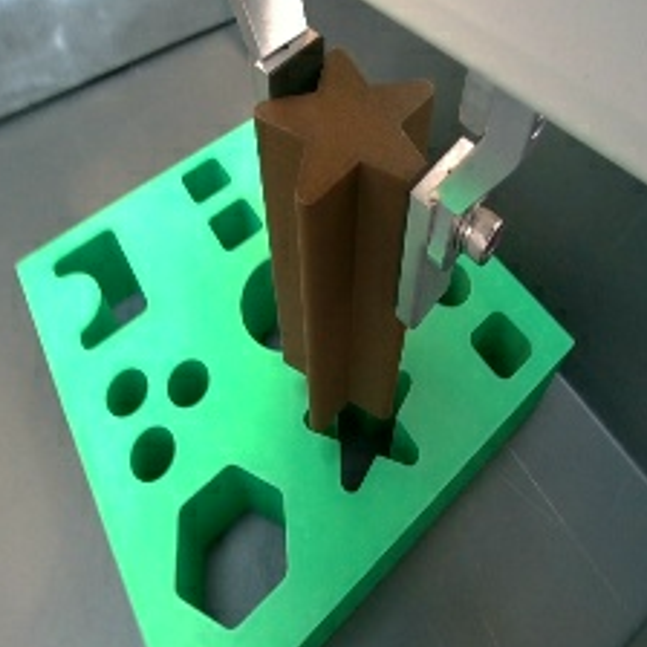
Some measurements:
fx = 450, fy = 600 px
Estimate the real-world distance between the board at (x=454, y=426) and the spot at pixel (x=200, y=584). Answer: 5.6 inches.
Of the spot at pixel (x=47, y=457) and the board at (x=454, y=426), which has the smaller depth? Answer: The board at (x=454, y=426).
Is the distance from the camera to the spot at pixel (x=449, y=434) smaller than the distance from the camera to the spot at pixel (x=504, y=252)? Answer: Yes.
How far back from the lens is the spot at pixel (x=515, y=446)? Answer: 10.4 inches.
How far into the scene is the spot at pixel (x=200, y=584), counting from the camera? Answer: 8.9 inches.
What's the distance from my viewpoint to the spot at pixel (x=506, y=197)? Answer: 11.3 inches.
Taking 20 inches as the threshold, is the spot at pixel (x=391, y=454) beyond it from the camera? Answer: No.
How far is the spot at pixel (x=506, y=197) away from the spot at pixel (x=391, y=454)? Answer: 5.8 inches.
